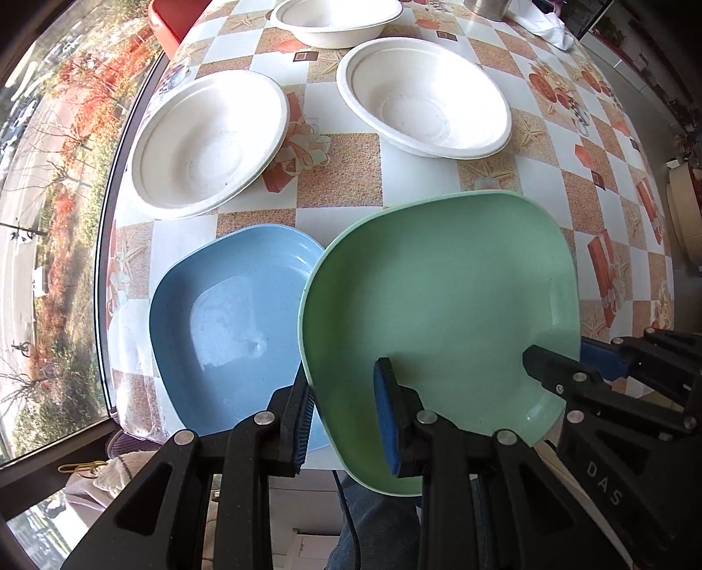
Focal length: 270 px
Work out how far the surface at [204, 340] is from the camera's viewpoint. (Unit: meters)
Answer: I'd estimate 0.220 m.
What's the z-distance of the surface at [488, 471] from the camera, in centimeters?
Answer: Roughly 5.5 cm from the viewpoint.
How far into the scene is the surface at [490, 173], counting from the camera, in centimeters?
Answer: The camera is 22.1 cm from the surface at [490, 173].
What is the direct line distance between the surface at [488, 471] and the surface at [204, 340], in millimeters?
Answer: The distance is about 235 mm.
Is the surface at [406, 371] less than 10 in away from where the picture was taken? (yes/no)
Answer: Yes.
